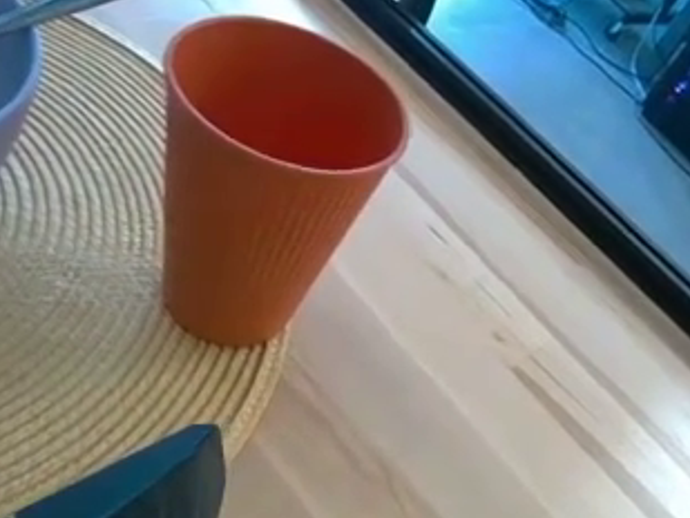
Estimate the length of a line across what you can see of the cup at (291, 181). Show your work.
Real size ≈ 7.1 cm
Endpoints: (166, 181), (380, 181)
Size in pixels = 380 - 166 = 214 px
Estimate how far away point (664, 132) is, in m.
2.891
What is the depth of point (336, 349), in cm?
31.9
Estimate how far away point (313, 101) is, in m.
0.277
